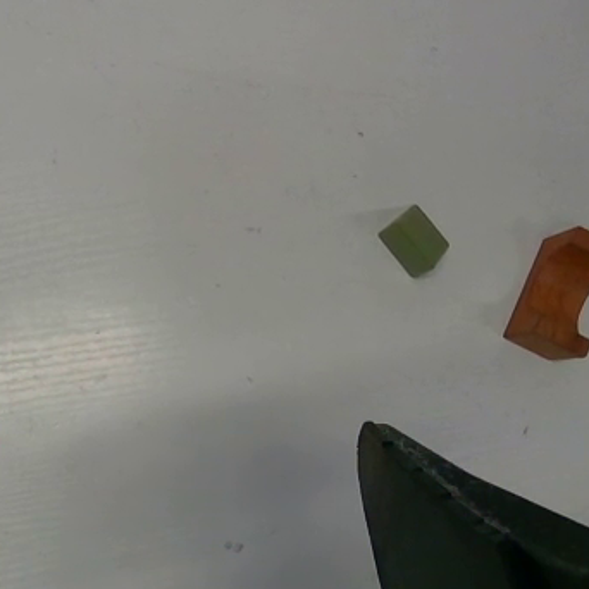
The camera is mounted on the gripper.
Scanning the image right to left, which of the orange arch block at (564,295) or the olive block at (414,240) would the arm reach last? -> The olive block
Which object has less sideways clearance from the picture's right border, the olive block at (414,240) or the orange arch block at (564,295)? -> The orange arch block
